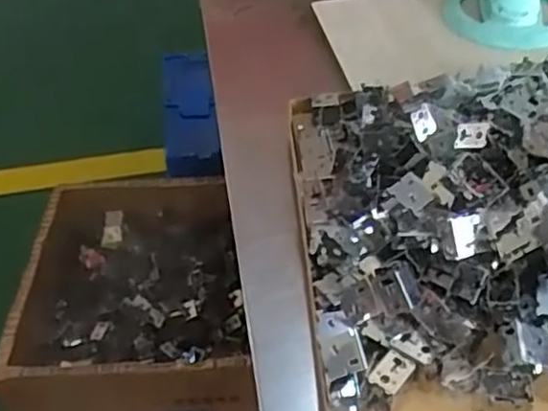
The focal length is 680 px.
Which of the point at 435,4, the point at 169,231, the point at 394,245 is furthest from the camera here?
the point at 169,231

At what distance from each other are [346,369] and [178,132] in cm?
118.2

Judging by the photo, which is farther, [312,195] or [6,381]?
[6,381]

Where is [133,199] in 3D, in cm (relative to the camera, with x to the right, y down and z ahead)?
(-28.1, -1.4, 141.1)

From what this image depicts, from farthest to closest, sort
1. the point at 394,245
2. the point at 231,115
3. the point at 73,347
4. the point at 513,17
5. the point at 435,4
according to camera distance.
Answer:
the point at 231,115 → the point at 73,347 → the point at 435,4 → the point at 513,17 → the point at 394,245

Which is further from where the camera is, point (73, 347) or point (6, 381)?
point (73, 347)

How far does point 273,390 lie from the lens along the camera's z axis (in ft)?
1.824

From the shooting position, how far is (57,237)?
140.4 centimetres

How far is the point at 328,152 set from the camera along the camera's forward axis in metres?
0.681

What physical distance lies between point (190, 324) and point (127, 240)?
0.828 ft

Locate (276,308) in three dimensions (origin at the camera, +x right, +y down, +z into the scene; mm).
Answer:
(3, 90, 615)

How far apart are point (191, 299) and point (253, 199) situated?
0.560 metres

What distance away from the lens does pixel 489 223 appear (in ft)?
1.698

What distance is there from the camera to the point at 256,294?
627 millimetres

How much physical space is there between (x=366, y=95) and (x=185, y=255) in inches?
28.70

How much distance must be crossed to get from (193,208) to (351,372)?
95.3 centimetres

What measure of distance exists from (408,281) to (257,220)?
0.201 metres

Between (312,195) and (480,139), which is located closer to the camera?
(480,139)

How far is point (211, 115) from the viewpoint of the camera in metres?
1.599

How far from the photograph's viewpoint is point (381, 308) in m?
0.529

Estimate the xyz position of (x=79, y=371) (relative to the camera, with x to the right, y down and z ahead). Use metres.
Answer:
(-0.289, 0.247, 1.078)

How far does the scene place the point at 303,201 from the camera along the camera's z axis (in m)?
0.651

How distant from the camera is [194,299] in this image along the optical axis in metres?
1.267
